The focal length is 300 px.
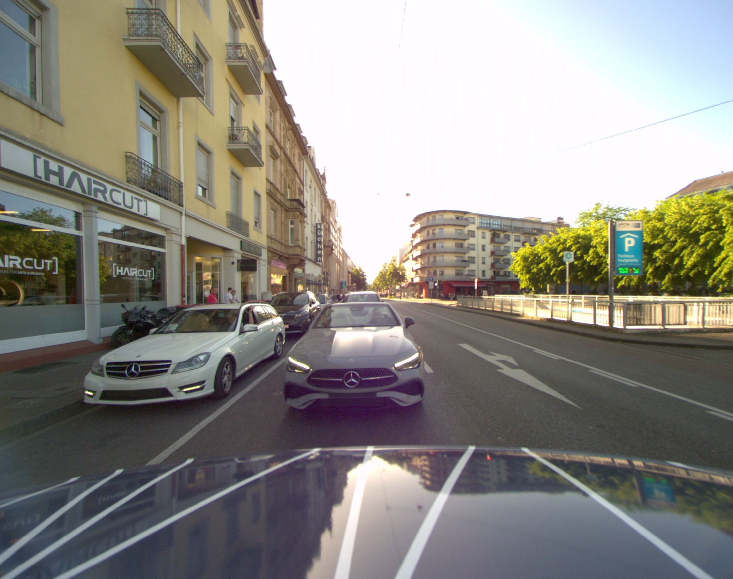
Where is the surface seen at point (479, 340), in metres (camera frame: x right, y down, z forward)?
(3.77, 1.70, 9.93)

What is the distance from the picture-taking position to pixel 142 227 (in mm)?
9328

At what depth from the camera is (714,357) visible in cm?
738

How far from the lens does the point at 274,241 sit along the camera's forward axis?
21211mm

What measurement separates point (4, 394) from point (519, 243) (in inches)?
3069

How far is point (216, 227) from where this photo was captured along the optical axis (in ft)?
43.1

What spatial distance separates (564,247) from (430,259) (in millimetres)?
34714

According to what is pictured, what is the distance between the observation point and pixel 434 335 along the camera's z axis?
10.9 meters

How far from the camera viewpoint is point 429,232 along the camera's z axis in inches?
2530

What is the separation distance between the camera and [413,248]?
7585cm

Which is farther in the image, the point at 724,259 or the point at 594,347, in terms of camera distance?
the point at 724,259

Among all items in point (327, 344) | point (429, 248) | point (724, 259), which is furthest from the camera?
point (429, 248)

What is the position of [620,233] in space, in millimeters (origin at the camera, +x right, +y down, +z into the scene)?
(9173, -2017, 10771)

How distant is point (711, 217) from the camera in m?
17.5

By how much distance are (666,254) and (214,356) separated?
88.6 ft

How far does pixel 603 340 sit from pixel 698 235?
51.1 ft

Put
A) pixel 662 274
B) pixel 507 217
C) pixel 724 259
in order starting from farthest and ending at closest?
1. pixel 507 217
2. pixel 662 274
3. pixel 724 259

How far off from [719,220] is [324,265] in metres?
39.0

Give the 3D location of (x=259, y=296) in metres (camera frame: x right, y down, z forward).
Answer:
(-6.64, 0.45, 18.72)

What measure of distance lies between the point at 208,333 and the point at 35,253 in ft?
32.9

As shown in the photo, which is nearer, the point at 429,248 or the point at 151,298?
the point at 151,298

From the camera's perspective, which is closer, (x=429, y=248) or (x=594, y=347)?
(x=594, y=347)

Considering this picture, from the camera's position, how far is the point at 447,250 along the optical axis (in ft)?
198
